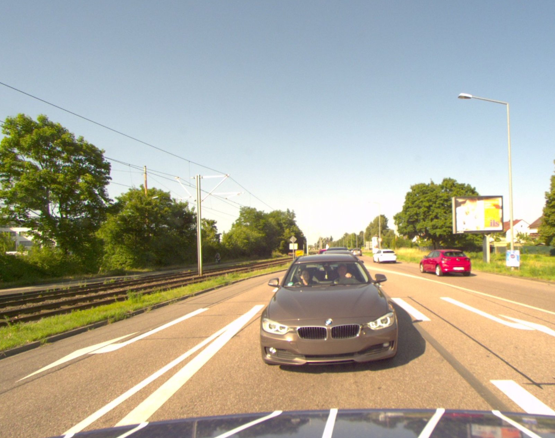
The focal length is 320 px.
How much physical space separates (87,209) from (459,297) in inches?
1101

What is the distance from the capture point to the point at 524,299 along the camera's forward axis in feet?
27.9

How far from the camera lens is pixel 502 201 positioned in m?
21.5

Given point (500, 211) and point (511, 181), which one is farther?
point (500, 211)

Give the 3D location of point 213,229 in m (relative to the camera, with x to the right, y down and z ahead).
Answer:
(-9.11, 1.90, 51.61)

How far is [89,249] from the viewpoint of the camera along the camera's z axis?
2863 cm

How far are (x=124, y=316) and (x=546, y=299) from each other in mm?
12368

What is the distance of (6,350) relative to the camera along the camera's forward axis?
21.5ft

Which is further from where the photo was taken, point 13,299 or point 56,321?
point 13,299

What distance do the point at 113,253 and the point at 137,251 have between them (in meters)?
3.98

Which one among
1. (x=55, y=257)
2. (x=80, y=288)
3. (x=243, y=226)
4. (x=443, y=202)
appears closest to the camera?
(x=80, y=288)

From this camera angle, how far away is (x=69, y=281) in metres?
25.3

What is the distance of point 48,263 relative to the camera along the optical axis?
85.5 feet

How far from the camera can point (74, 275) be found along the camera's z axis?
2784cm

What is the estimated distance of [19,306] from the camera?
1323 cm

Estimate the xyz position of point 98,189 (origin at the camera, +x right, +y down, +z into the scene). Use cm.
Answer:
(-1300, -199, 2729)

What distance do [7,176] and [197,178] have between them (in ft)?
38.4

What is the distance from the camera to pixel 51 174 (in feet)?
83.5

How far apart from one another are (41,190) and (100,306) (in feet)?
53.9

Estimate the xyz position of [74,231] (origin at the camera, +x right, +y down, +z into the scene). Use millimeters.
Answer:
(-14580, 1209, 26889)

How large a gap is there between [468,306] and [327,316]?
20.0 ft

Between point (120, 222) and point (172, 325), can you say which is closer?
point (172, 325)

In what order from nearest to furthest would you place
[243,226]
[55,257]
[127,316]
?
[127,316] < [55,257] < [243,226]
